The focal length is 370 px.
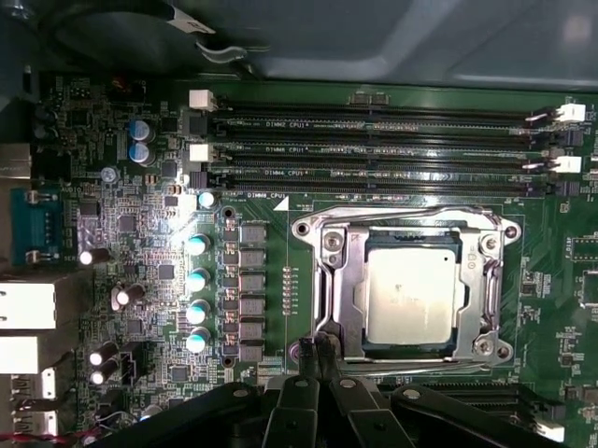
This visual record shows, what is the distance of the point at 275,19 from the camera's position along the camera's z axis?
118 mm

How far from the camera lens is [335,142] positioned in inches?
6.34

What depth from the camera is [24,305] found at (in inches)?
5.20

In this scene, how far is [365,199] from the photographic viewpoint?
0.164 metres

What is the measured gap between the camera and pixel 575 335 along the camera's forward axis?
176mm

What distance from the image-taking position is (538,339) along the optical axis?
0.573 feet

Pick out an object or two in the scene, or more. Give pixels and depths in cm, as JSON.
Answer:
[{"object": "socket", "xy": [408, 290], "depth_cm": 16.1}]

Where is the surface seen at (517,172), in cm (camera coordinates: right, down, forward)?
(9.9, -2.7, 16.5)

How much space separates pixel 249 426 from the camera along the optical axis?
0.101 meters

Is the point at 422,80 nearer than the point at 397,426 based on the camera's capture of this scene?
No

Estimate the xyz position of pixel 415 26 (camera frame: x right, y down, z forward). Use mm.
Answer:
(38, -65, 117)

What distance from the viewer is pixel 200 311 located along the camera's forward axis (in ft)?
0.516

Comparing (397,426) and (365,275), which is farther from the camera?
(365,275)

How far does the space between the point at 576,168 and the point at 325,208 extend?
0.343 feet

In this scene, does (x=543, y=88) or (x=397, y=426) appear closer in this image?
(x=397, y=426)

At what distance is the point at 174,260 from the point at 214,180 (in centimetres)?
4.2

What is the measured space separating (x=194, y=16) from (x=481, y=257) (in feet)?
0.483

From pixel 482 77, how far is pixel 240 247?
0.414ft
